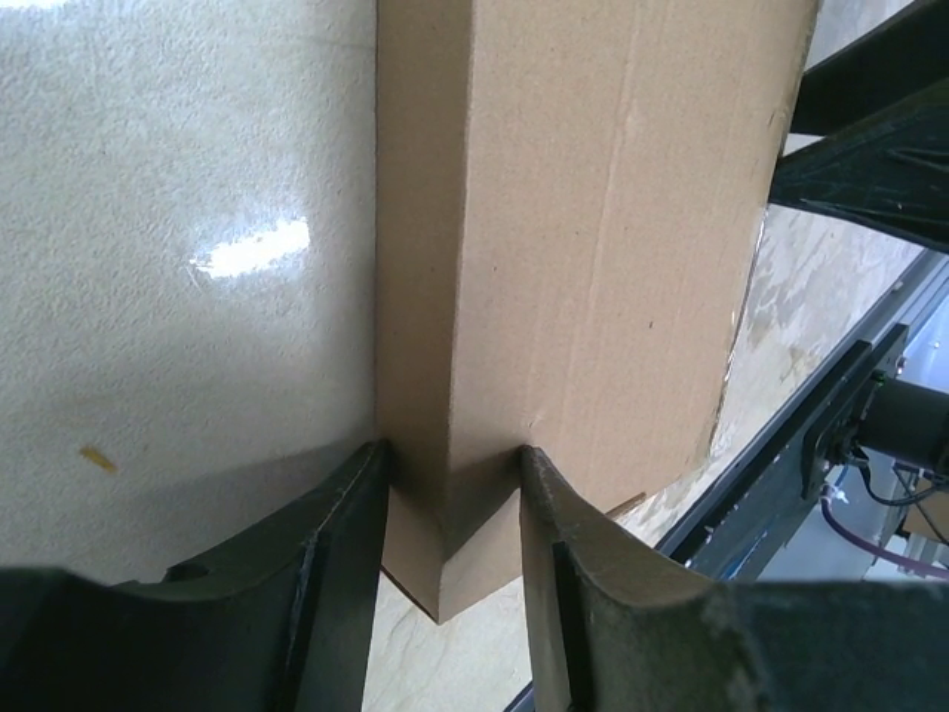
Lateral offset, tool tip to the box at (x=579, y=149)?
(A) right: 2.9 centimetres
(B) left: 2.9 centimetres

(A) right: 2.9 centimetres

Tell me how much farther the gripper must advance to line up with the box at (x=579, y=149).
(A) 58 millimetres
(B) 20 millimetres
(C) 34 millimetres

(C) 34 millimetres

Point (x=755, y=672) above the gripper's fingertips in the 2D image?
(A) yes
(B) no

(B) no

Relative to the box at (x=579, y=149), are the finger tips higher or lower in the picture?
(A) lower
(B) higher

(A) lower

